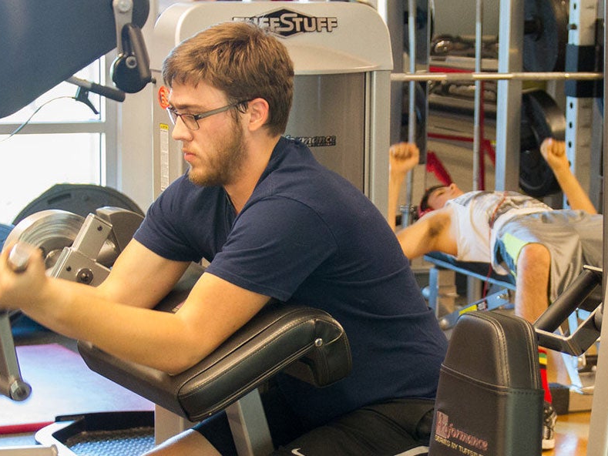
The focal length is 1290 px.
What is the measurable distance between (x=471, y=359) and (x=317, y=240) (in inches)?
24.3

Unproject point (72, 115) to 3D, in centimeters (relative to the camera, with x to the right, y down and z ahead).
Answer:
(-99, -48, 563)

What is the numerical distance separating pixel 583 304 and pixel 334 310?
50cm

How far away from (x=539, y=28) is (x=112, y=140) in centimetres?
203

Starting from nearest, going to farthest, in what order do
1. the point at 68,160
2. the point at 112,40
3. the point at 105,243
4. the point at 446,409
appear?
the point at 446,409
the point at 105,243
the point at 112,40
the point at 68,160

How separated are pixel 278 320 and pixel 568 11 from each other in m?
2.94

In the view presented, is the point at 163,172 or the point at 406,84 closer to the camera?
the point at 163,172

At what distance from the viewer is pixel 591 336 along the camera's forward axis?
4.86 ft

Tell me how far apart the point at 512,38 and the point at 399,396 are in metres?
2.38

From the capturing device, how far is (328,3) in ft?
9.82

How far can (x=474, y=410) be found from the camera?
1347 millimetres

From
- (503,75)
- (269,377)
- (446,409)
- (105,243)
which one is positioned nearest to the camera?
(446,409)

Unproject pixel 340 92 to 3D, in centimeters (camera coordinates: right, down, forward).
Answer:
(9, -33, 311)

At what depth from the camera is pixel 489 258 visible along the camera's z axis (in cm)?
393

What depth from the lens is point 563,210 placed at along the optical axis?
12.7 ft

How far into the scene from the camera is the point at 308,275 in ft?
6.47

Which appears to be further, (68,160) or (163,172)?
(68,160)

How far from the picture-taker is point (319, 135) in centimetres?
313

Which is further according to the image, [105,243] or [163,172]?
[163,172]

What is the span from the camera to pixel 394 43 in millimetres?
3909

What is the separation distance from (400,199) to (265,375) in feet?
10.5

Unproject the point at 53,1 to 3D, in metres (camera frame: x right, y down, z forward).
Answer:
(-0.50, -0.46, 2.67)

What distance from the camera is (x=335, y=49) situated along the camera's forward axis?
9.90 ft
